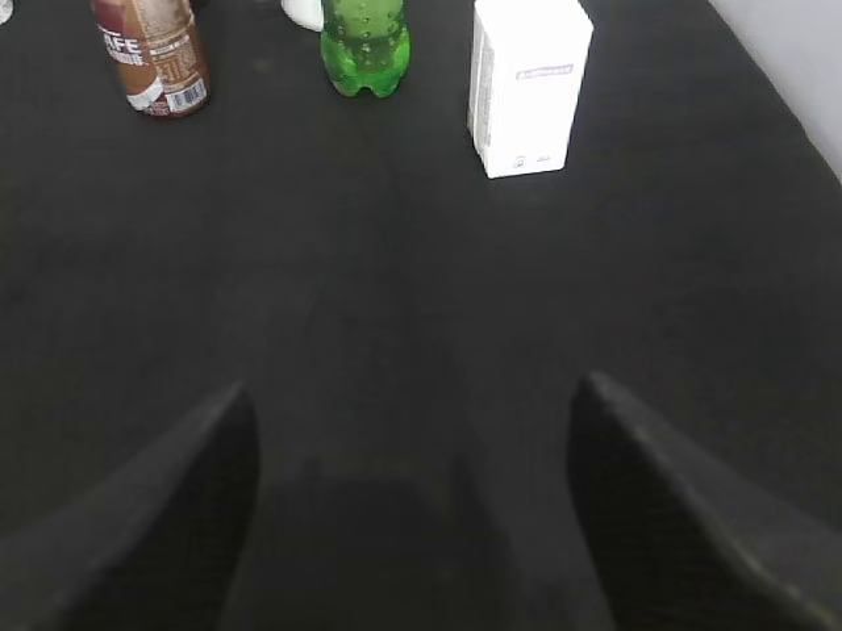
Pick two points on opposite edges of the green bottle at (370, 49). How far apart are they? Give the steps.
Physical span ≈ 5.6 cm
Edge pixels: (320, 49), (409, 49)
Span in pixels = 409 − 320 = 89 px
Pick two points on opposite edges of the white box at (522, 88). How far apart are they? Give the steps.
Physical span ≈ 6.2 cm
Edge pixels: (469, 85), (579, 92)
Span in pixels = √((579 − 469)² + (92 − 85)²) = 110 px
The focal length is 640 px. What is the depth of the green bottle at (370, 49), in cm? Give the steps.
Distance from the camera = focal length × physical span ÷ span in pixels = 640 × 5.6 ÷ 89 = 40.3 cm
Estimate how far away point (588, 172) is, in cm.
37.1
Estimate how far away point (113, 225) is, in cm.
35.2
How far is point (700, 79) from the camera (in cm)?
41.9
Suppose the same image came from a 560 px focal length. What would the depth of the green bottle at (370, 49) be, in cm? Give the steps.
Distance from the camera = focal length × physical span ÷ span in pixels = 560 × 5.6 ÷ 89 = 35.2 cm
